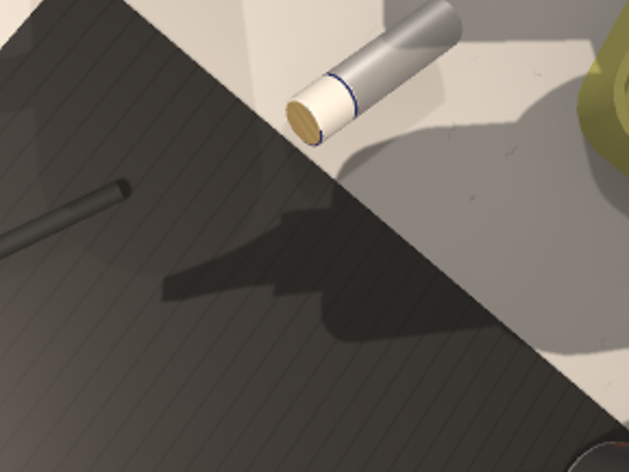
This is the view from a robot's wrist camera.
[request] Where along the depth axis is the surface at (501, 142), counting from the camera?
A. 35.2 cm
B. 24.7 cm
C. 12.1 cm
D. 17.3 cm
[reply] B
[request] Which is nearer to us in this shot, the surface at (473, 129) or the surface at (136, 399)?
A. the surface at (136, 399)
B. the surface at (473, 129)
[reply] A
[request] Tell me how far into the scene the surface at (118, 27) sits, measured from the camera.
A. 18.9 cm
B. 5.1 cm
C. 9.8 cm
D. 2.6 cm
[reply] A
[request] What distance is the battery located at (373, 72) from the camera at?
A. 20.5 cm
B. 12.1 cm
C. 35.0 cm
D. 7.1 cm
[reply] A
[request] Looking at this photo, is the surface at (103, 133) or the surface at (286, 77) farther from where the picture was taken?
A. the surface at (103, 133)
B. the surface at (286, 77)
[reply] B
